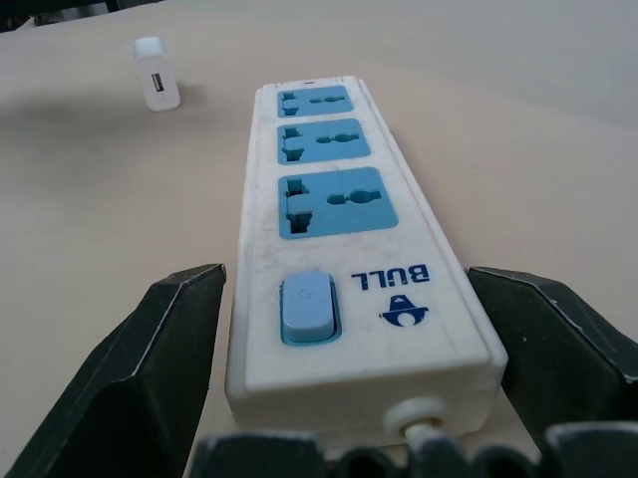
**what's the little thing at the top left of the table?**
a white USB charger

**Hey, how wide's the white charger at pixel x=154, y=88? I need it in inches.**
It measures about 0.8 inches.

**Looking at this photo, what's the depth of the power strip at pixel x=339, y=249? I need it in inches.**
I'd say 3.8 inches.

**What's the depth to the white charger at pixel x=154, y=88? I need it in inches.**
That's 9.4 inches.

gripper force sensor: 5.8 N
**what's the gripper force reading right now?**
5.8 N

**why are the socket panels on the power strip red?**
They aren't red, the socket panels are blue.

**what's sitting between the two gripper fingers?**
The white power strip is between the gripper fingers.

